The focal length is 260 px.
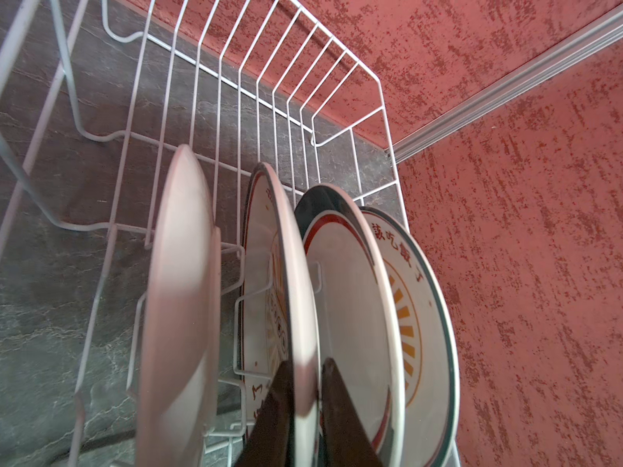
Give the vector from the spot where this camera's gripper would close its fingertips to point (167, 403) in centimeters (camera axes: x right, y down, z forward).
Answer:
(-3.8, -0.5, -2.4)

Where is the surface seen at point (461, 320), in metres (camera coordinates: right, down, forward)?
(0.310, 0.168, 0.554)

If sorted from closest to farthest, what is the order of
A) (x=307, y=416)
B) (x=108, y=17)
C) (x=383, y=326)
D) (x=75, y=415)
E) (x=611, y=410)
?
(x=307, y=416) < (x=383, y=326) < (x=75, y=415) < (x=108, y=17) < (x=611, y=410)

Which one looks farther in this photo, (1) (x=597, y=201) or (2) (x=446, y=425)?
(1) (x=597, y=201)

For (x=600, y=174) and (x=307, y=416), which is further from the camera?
(x=600, y=174)

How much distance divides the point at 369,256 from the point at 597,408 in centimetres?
54.4

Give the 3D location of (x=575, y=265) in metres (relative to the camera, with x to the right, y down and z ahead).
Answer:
(0.431, 0.050, 0.440)

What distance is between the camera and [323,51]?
0.378 meters

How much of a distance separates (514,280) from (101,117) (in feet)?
2.115

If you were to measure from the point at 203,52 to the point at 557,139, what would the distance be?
23.12 inches

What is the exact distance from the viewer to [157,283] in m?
0.072

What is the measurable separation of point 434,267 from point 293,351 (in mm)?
592

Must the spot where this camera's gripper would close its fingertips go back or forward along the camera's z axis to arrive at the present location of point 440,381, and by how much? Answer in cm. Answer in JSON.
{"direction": "forward", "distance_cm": 5.2}

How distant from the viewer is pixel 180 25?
0.996 ft

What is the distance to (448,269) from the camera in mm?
578

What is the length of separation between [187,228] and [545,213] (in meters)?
0.594

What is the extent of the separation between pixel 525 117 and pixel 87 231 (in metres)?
0.683

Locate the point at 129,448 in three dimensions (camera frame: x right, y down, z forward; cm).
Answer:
(-12.5, 13.8, 17.9)

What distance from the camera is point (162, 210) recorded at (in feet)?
0.270

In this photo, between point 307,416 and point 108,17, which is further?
point 108,17

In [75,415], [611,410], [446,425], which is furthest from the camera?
[611,410]

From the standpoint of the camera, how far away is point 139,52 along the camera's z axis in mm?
264

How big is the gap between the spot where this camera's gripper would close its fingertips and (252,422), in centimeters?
13.6

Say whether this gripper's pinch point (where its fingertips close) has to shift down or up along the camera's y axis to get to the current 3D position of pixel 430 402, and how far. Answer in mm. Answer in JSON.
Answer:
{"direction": "down", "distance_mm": 41}

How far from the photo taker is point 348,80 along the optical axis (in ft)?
1.456

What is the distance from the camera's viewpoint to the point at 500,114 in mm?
530

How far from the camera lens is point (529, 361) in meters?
0.472
